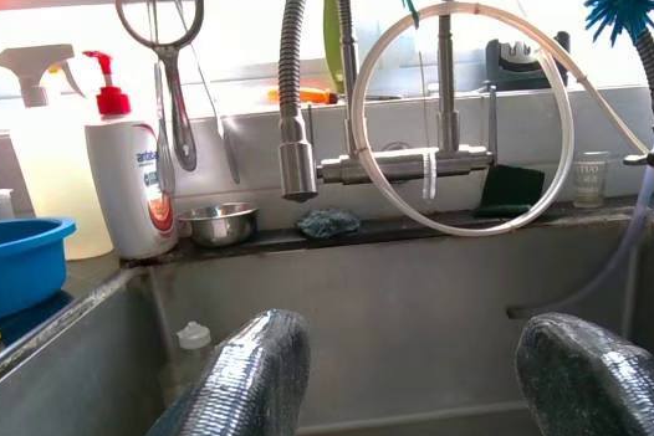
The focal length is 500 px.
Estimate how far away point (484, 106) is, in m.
0.528
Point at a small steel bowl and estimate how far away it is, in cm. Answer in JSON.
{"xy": [223, 225], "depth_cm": 51.0}
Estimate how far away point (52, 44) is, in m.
0.480
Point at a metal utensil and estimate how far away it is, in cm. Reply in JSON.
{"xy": [168, 51], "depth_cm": 49.9}
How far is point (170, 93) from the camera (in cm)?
51.0
